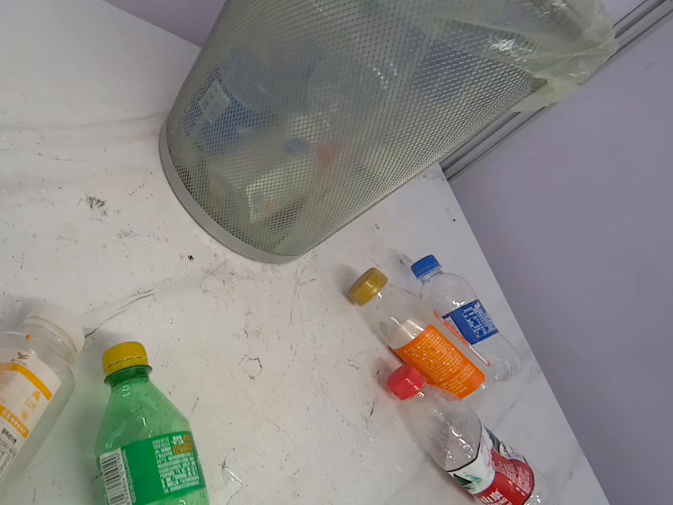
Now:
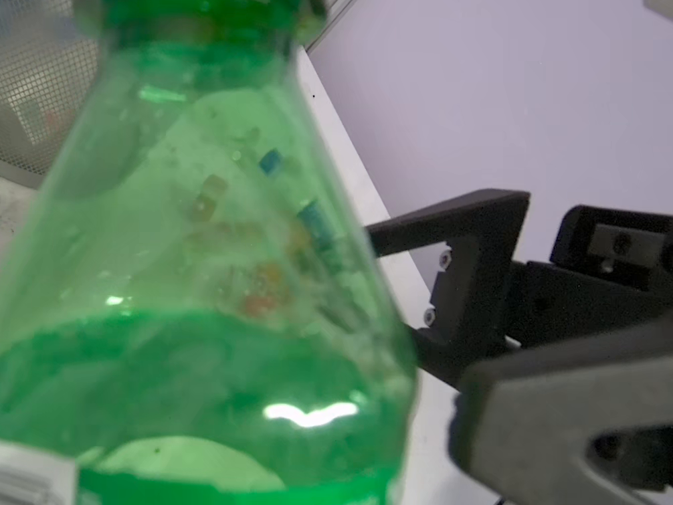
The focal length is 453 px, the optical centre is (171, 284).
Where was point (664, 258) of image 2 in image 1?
moved
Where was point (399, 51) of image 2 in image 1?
[542, 190]
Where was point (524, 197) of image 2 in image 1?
moved
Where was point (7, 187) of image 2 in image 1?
[221, 249]
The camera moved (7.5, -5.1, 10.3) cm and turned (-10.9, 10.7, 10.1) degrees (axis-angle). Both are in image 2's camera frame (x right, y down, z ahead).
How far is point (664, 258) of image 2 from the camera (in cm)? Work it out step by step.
In image 1: it moved, so can't triangulate
Estimated depth ≈ 11.0 cm
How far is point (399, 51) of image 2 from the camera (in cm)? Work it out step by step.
In image 1: (542, 190)
Lens distortion: small, but non-square pixels can throw off triangulation
Estimated depth ≈ 71.2 cm
